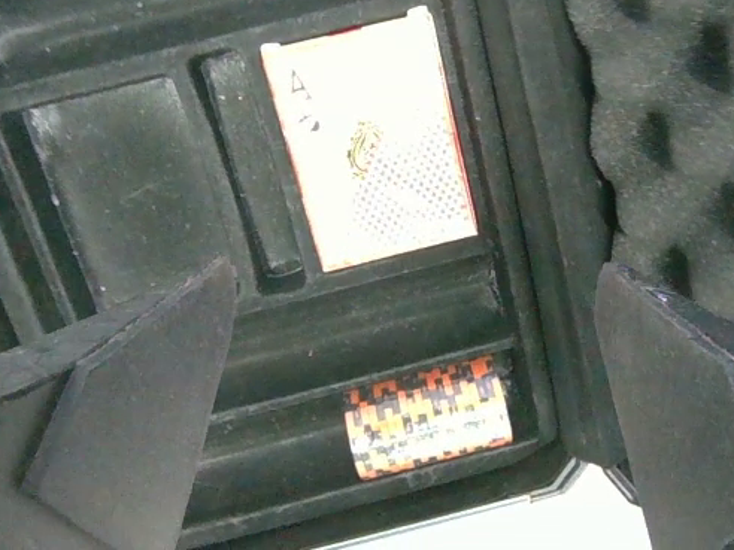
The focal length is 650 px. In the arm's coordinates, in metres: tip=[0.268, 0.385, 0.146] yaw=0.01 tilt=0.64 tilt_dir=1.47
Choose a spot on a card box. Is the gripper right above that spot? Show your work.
Card box: pixel (373, 140)
Going straight down, the gripper lands at: (395, 171)
Error right in the picture ~ -0.008 m
Error up in the picture ~ 0.012 m
Picture right, in the arm's axes = (cos(yaw), sin(yaw)) = (cos(0.01), sin(0.01)) = (1.000, 0.010)
Picture up, in the arm's axes = (-sin(yaw), cos(yaw)) = (-0.010, 1.000)
Move = error right * picture right + error up * picture up = -0.008 * (1.000, 0.010) + 0.012 * (-0.010, 1.000) = (-0.008, 0.012) m
Target = tip + move = (0.268, 0.385) + (-0.008, 0.012) = (0.260, 0.397) m
Distance to move = sqrt((-0.008)**2 + 0.012**2) = 0.014 m
Lined up (within 0.02 m)? 0.014 < 0.02, so yes
